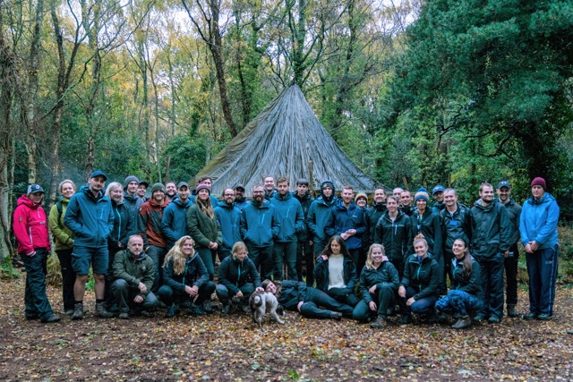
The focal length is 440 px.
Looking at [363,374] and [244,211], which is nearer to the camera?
[363,374]

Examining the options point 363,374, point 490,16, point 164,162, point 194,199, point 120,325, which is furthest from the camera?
point 164,162

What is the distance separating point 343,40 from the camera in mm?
22266

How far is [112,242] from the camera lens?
19.9 ft

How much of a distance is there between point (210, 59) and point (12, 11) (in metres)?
15.4

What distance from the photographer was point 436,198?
21.9ft

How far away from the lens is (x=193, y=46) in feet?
96.7

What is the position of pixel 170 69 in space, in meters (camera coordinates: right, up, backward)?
(-8.42, 8.84, -32.28)

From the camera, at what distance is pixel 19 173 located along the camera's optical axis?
1762 cm

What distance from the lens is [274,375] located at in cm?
394

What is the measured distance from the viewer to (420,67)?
488 inches

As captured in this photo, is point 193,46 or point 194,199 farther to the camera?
point 193,46

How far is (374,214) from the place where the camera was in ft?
21.6

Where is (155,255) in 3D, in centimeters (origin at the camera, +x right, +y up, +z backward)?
(-185, -91, -628)

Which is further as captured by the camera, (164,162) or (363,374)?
(164,162)

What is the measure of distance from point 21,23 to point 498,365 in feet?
40.6

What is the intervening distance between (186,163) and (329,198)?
18.4 meters

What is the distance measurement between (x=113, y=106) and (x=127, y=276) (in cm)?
2174

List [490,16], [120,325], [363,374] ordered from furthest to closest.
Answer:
[490,16] > [120,325] > [363,374]

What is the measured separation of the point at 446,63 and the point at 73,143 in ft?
52.1

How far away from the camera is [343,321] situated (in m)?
5.86

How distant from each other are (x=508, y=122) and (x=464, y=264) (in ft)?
25.3

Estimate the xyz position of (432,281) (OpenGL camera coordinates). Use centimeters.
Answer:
(188, -116, -570)
